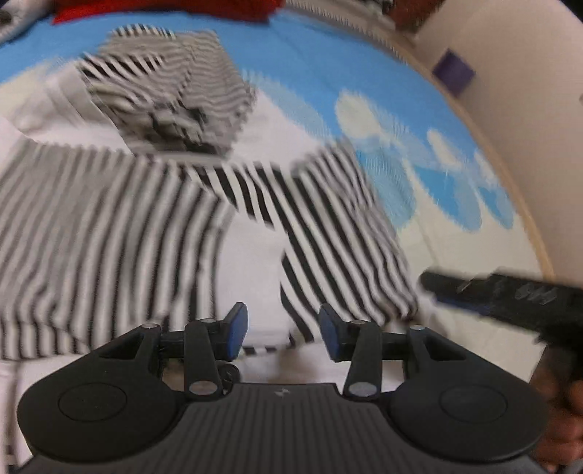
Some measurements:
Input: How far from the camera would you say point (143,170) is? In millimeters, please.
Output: I'd estimate 218 mm.
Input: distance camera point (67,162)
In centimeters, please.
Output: Maybe 18.5 cm.
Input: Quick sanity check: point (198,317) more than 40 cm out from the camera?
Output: no
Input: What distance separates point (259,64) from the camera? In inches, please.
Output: Estimated at 16.4 in.
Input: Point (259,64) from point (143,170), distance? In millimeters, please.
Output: Approximately 338 mm.
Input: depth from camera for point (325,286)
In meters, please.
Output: It's 0.237 m away.
